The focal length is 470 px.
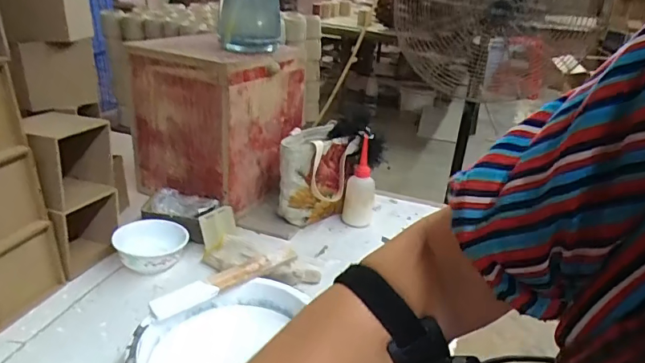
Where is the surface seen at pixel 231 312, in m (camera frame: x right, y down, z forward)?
(-0.122, 0.176, 0.630)

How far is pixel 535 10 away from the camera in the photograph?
1455 mm

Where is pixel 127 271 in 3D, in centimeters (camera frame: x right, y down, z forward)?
(-30.5, 14.1, 73.3)

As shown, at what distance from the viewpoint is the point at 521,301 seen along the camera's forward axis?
0.845 feet

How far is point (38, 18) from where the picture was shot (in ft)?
2.248

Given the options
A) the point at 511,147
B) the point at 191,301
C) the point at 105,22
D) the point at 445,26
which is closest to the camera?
the point at 511,147

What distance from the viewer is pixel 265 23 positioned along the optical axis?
88.0cm

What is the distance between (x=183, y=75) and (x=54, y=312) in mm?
421

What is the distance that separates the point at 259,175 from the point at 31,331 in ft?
1.479

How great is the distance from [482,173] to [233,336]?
0.481 m

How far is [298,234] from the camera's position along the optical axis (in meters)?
0.881

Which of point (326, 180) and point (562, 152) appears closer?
point (562, 152)

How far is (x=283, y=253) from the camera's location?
2.125 ft

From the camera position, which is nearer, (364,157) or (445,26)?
(364,157)

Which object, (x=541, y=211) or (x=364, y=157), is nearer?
(x=541, y=211)

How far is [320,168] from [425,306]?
0.615 meters

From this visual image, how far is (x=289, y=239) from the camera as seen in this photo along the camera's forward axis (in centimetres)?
87.2

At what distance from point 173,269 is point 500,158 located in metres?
0.602

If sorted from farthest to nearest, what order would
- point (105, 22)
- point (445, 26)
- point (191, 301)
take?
point (105, 22), point (445, 26), point (191, 301)

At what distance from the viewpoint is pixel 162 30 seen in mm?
2379

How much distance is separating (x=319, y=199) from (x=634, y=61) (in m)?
0.711

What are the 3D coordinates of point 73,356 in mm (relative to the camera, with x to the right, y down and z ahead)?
(-319, 223, 599)

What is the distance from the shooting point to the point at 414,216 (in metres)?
1.001
